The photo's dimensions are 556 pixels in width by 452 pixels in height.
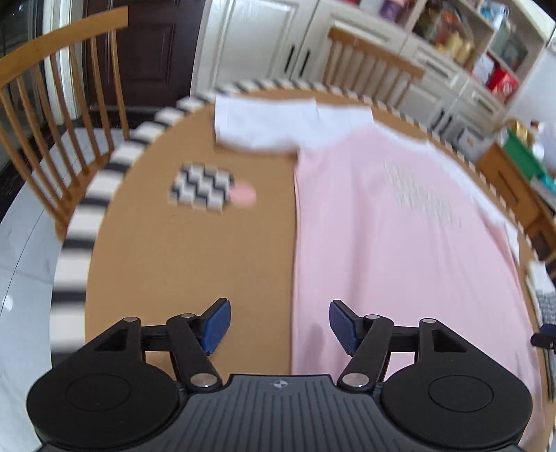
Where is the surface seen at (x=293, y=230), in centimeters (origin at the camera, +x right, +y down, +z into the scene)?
(0.8, -0.9, 22.7)

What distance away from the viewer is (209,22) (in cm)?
75.8

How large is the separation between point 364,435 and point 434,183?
0.42 meters

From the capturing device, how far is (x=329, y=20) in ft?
2.52

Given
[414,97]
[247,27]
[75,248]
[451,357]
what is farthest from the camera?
[414,97]

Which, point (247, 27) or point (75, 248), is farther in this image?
point (247, 27)

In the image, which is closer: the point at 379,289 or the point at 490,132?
the point at 379,289

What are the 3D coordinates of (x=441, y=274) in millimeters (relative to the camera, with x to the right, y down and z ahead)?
(172, 37, 248)

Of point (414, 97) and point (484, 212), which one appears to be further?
point (414, 97)

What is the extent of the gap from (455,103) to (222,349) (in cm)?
152.2

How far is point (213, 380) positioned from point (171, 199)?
0.588 ft

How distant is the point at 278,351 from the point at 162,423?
0.13 metres

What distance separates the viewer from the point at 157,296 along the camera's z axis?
0.16 m

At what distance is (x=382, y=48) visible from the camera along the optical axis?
78.4 centimetres

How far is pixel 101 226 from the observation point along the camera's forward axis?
171 millimetres

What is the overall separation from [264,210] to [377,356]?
0.18m

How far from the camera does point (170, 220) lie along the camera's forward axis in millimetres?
195

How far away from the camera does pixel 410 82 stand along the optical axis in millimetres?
872

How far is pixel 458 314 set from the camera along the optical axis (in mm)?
224

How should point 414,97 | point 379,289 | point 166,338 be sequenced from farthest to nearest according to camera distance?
point 414,97 → point 379,289 → point 166,338

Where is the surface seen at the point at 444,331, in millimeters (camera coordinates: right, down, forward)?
(60, 34, 80)

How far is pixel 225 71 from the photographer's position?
958 millimetres

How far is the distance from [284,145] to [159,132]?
0.473 ft
